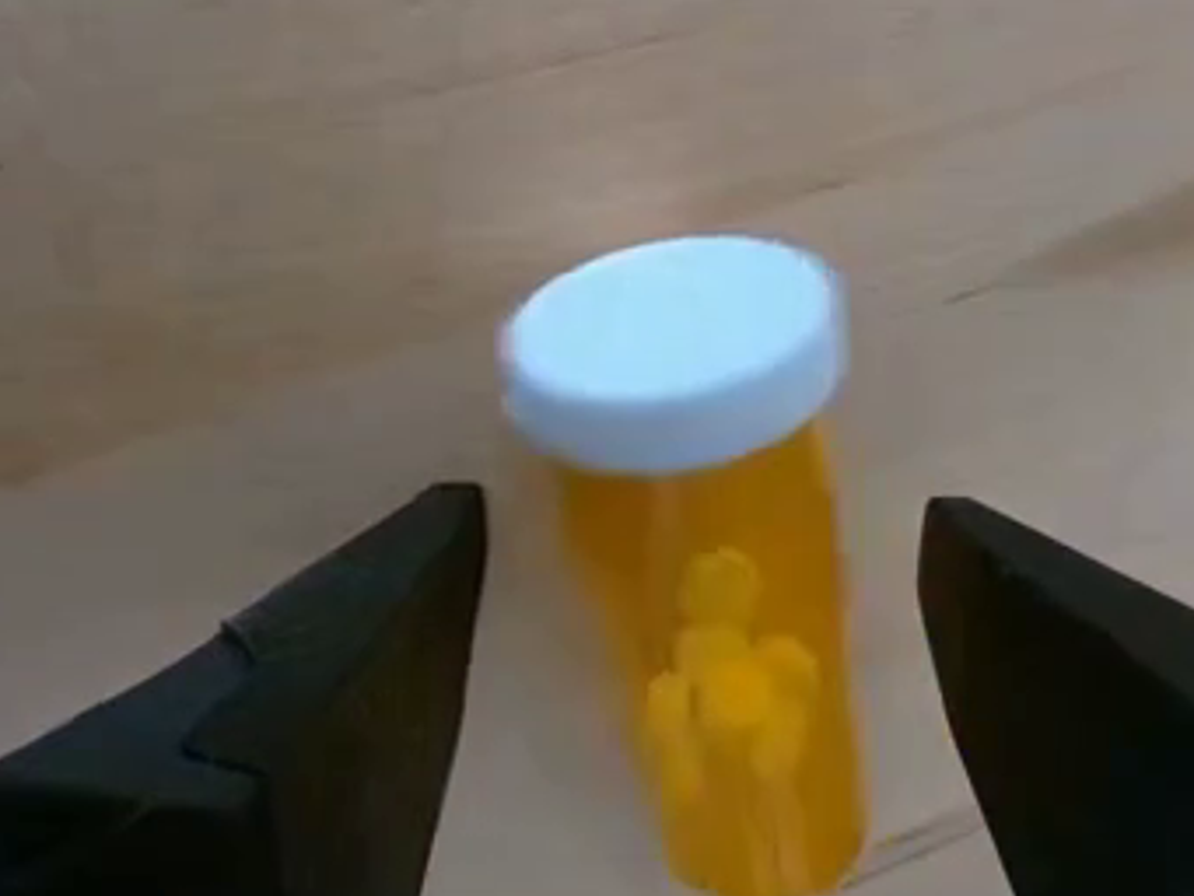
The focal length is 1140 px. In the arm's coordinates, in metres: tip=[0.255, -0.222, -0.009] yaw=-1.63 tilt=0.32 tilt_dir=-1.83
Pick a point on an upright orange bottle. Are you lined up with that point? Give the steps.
Upright orange bottle: at (705, 586)
Going straight down, the gripper lands at: (718, 550)
Offset right in the image ~ -0.002 m
Offset up in the image ~ -0.001 m
Image right, in the arm's axes = (cos(yaw), sin(yaw)) = (cos(-1.63), sin(-1.63)) = (-0.059, -0.998)
Image up, in the arm's axes = (-sin(yaw), cos(yaw)) = (0.998, -0.059)
Move = offset right * image right + offset up * image up = -0.002 * (-0.059, -0.998) + (-0.001) * (0.998, -0.059) = (-0.001, 0.002) m
Goal = tip + move = (0.255, -0.222) + (-0.001, 0.002) = (0.254, -0.220) m
Distance to move = sqrt((-0.001)**2 + 0.002**2) = 0.002 m
Lined up (within 0.02 m)? 0.002 < 0.02, so yes
